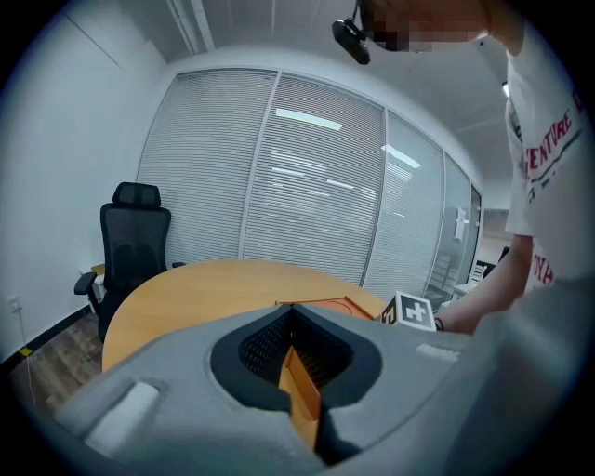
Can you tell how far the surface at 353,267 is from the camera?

about 117.4 centimeters

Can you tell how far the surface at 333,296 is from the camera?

about 59.9 centimeters

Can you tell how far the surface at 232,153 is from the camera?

about 89.8 centimeters

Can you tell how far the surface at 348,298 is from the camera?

about 42.3 centimeters

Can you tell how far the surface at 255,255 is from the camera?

about 103.0 centimeters

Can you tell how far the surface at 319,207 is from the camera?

about 105.4 centimeters

